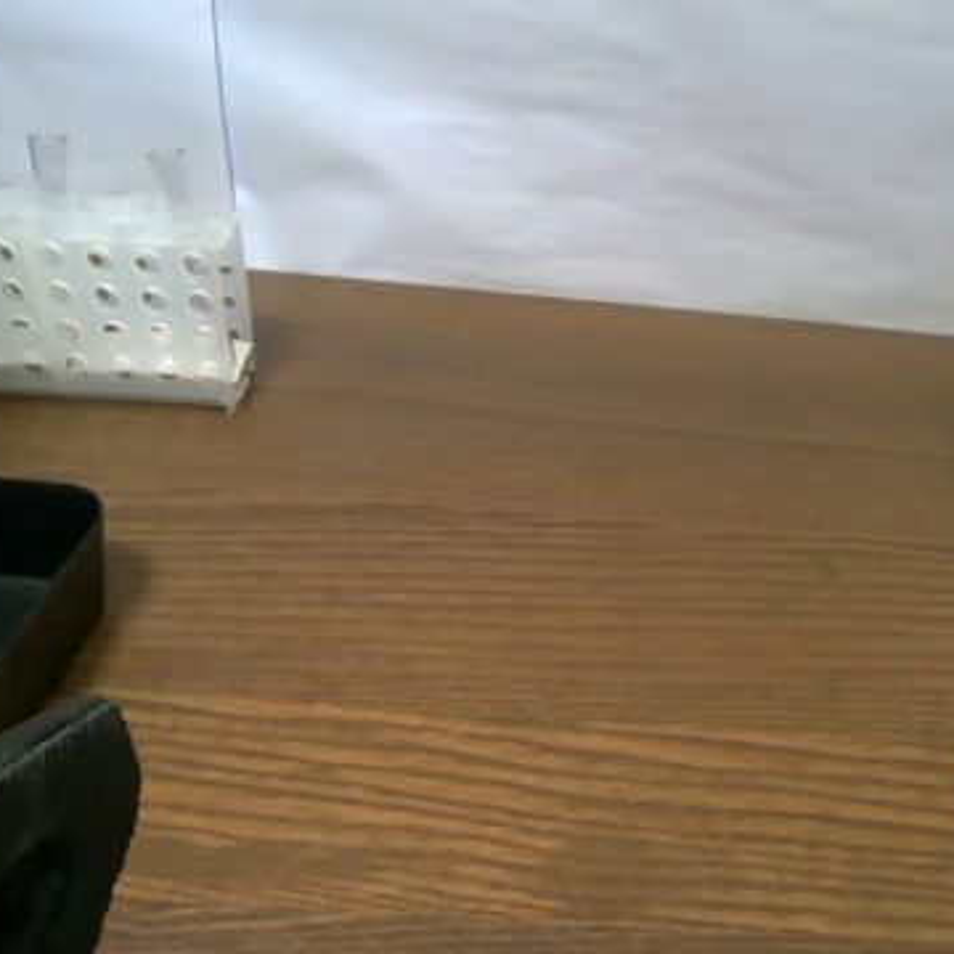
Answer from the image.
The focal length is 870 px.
The remaining forward travel before the fingers are even with the white perforated plastic rack seen at (38, 290) is 34.2 cm.
The lateral move that lines the hand up with the white perforated plastic rack seen at (38, 290) is 25.9 cm left.
